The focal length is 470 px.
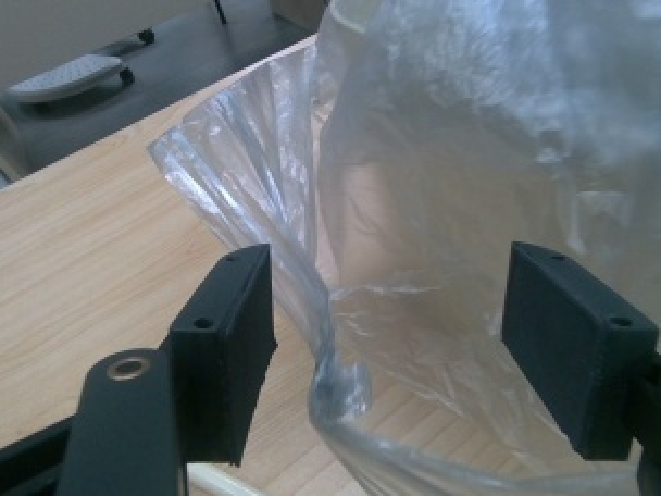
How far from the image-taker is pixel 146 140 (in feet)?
1.314

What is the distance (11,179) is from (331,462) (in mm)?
1476

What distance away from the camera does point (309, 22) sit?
180.0 cm

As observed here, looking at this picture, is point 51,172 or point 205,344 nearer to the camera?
point 205,344

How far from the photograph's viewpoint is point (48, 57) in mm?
1261

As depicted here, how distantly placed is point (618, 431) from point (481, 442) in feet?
0.445

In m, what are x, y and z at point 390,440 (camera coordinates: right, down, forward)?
(0.025, 0.082, 0.199)

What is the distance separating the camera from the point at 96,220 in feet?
1.118

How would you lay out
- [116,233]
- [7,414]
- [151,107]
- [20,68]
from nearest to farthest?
[7,414] → [116,233] → [20,68] → [151,107]

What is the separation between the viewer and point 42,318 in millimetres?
286

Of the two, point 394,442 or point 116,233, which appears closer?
point 394,442

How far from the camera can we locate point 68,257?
31.9 cm

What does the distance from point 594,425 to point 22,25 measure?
4.901 feet

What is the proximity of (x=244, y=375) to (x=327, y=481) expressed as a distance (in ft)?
0.460

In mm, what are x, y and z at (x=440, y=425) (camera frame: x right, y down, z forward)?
(47, 76, 201)

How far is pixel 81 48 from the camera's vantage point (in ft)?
4.240

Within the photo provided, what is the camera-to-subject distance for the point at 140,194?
13.82 inches

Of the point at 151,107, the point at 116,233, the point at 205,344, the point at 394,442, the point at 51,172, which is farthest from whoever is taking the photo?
the point at 151,107

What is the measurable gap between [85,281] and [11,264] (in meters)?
0.068

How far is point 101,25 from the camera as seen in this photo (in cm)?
128.2

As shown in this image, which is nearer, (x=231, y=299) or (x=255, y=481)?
(x=231, y=299)

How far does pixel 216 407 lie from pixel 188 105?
401 mm

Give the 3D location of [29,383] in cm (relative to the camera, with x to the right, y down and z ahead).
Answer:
(-16.2, 7.3, 25.6)
